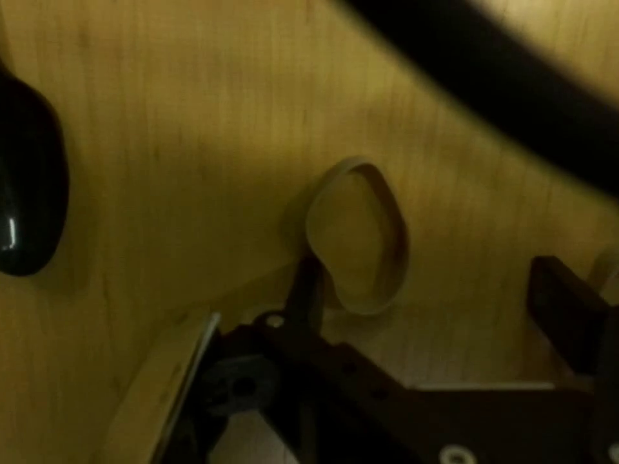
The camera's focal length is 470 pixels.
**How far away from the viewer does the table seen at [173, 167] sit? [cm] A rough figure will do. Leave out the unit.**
16

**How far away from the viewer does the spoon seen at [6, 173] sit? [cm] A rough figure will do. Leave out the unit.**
14

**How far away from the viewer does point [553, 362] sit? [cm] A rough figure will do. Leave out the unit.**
17

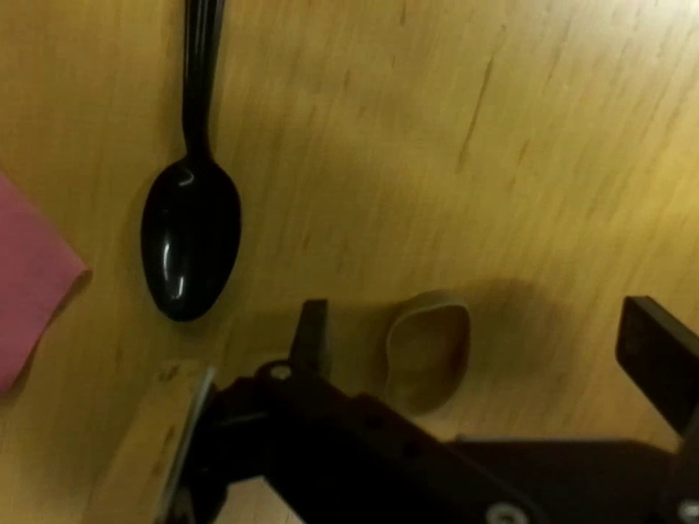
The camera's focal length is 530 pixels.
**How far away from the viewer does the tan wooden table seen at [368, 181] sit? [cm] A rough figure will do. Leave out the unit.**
19

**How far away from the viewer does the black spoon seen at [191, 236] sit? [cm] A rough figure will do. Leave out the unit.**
19

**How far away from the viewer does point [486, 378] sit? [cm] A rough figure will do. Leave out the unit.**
21

